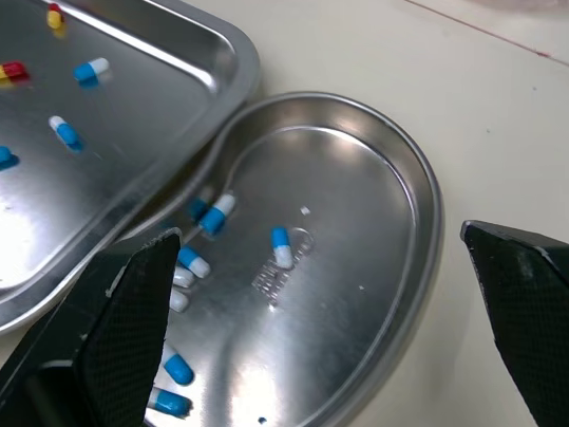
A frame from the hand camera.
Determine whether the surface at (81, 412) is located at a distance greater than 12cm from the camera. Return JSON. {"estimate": false}
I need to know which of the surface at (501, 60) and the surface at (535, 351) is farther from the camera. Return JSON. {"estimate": "surface at (501, 60)"}
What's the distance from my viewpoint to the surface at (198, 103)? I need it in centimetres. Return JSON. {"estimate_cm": 23.7}
